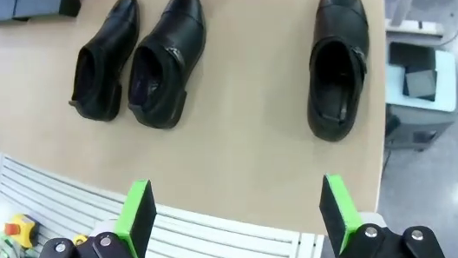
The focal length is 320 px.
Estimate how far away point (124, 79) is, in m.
0.607
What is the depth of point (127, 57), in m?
0.603
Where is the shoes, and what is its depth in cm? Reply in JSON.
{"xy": [167, 57], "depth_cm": 49.0}
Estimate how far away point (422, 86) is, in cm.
83.8
